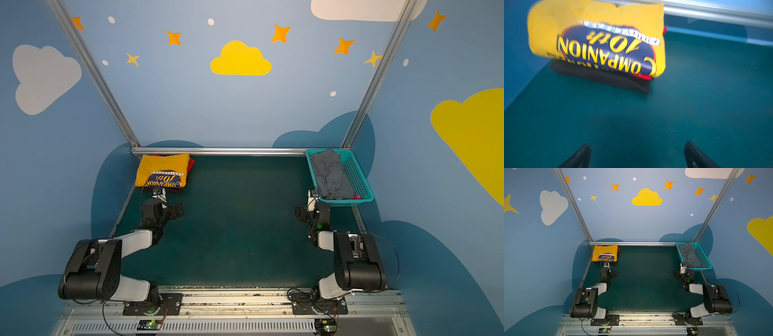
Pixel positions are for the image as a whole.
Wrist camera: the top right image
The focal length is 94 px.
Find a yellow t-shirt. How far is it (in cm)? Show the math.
Pixel: (597, 29)
Endpoints: (528, 32), (663, 41)
Apparent size = √((663 − 528)² + (41 − 32)²) = 135 px
Real size ≈ 22.4 cm
Depth = focal length × real size / apparent size = 94 × 22.4 / 135 = 15.6 cm
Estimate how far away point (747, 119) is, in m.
0.191
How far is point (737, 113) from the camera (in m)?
0.195
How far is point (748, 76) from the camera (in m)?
0.255
